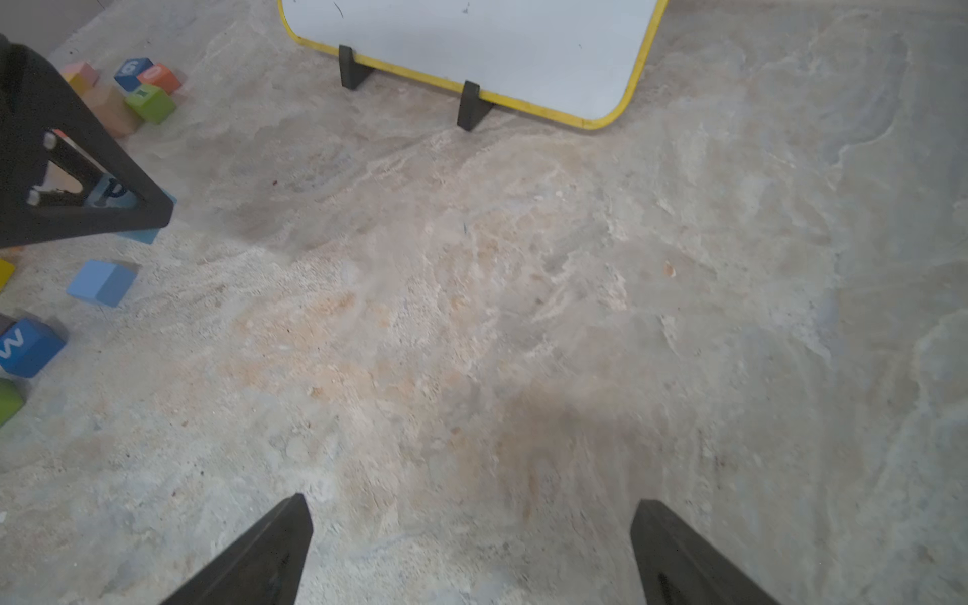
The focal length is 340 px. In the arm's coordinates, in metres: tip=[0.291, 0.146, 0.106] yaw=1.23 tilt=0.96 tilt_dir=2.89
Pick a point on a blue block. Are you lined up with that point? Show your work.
Blue block: pixel (102, 282)
Going straight down, the gripper lands at: (492, 515)
Error right in the picture: about -0.295 m
Error up in the picture: about 0.144 m
Picture right, in the arm's axes = (cos(yaw), sin(yaw)) = (cos(1.23), sin(1.23)) = (0.334, 0.942)
Picture up, in the arm's axes = (-sin(yaw), cos(yaw)) = (-0.942, 0.334)
Move = error right * picture right + error up * picture up = -0.295 * (0.334, 0.942) + 0.144 * (-0.942, 0.334) = (-0.234, -0.230) m
Goal = tip + move = (0.291, 0.146) + (-0.234, -0.230) = (0.057, -0.084) m
Distance to move = sqrt((-0.234)^2 + (-0.230)^2) = 0.328 m
Lined up (within 0.02 m)? 0.328 >= 0.02, so no
